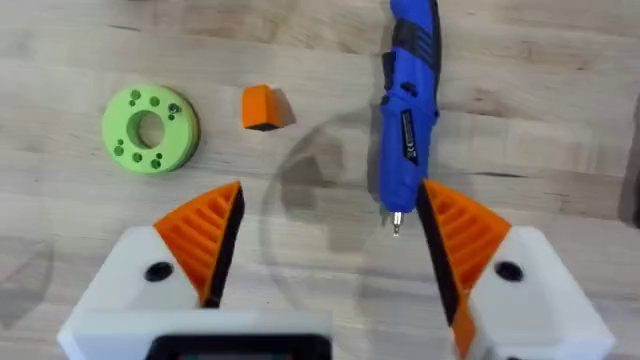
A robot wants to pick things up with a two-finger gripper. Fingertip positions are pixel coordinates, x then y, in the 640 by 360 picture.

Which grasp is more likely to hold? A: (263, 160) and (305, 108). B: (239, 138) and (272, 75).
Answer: B

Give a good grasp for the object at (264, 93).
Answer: [[234, 111], [283, 100]]

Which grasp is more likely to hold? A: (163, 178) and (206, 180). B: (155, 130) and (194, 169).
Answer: B

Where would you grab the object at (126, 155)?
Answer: [[154, 129], [156, 75]]

